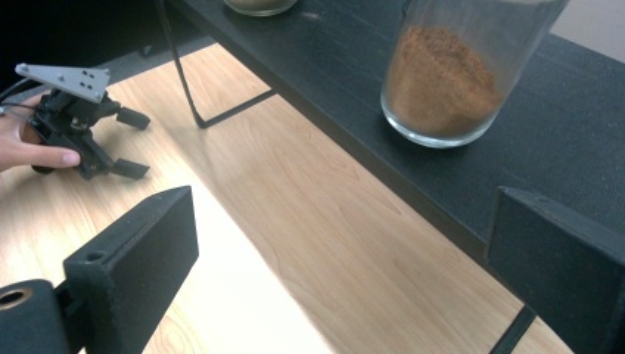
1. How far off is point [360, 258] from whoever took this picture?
342 mm
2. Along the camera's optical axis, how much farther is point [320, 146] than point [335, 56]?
235 mm
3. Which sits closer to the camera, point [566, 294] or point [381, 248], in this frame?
point [566, 294]
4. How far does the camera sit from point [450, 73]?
125 mm
